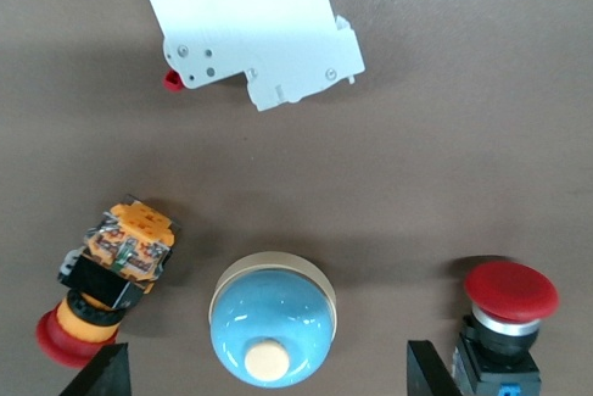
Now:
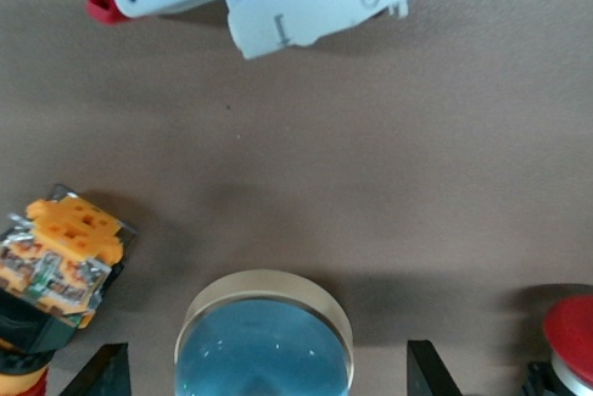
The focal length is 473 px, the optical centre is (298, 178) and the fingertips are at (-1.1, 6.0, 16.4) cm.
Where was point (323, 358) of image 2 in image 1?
[315, 310]
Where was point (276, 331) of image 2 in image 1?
[281, 292]
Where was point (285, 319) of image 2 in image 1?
[287, 284]
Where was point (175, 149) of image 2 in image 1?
[209, 168]
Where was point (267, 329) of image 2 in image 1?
[274, 290]
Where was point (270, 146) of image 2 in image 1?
[274, 164]
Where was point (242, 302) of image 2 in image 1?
[257, 272]
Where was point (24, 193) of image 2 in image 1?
[104, 200]
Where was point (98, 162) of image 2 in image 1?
[155, 178]
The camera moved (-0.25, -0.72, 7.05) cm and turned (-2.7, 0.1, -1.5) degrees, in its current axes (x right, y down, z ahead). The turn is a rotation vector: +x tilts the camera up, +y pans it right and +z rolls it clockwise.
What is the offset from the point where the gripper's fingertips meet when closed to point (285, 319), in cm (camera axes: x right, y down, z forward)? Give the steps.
In image 1: (287, 284)
Lens distortion: small
With the camera's turn undone = (287, 284) rotated by (2.7, -0.1, 1.5) degrees = (284, 260)
Disparity in y = 260 - 319 = -59 px
Pixels from centre = 260 - 178 = 82 px
Depth = (focal length × move down - pixels from centre × move ahead) / disparity = (473 × (-0.72) - 82 × 7.05) / (-59) = (-340.56 - 578.1) / (-59) = -918.66 / (-59) = 15.6 cm
Right of the camera = (x - centre x) × depth / focal length = (285 - 298) × 15.6 / 473 = -0.4 cm
Down from the camera = (y - centre y) × depth / focal length = (319 - 178) × 15.6 / 473 = 4.7 cm
Offset = (right, down, depth) - fingertips = (-0.4, 4.7, 15.6) - (-1.1, 6.0, 16.4) = (0.7, -1.3, -0.8) cm
Would closing now pinch that exact spot? maybe
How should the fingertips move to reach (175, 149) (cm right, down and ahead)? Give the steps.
In image 1: (209, 168)
Lens distortion: small
With the camera's turn undone = (209, 168) rotated by (2.7, -0.1, 1.5) degrees = (209, 143)
Disparity in x = 209 - 175 = 34 px
Pixels from centre = 209 - 298 = -89 px
Depth = (focal length × move right - pixels from centre × move ahead) / disparity = (473 × (-0.25) - (-89) × 7.05) / 34 = (-118.25 - (-627.45)) / 34 = 509.2 / 34 = 15.0 cm
Right of the camera = (x - centre x) × depth / focal length = (175 - 298) × 15.0 / 473 = -3.9 cm
Down from the camera = (y - centre y) × depth / focal length = (149 - 178) × 15.0 / 473 = -0.9 cm
Offset = (right, down, depth) - fingertips = (-3.9, -0.9, 15.0) - (-1.1, 6.0, 16.4) = (-2.8, -6.9, -1.4) cm
Would closing now pinch that exact spot? no
